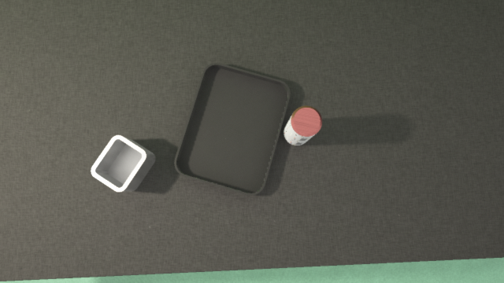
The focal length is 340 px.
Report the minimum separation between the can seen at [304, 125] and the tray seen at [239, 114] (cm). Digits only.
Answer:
0.7
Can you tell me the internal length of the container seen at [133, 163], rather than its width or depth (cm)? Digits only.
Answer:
7.6
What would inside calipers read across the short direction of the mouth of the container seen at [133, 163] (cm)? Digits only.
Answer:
6.1
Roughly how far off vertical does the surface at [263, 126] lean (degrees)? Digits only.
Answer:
90
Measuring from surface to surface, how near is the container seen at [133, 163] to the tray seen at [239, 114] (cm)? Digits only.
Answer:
4.4
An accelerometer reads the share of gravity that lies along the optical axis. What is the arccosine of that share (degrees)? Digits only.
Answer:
8
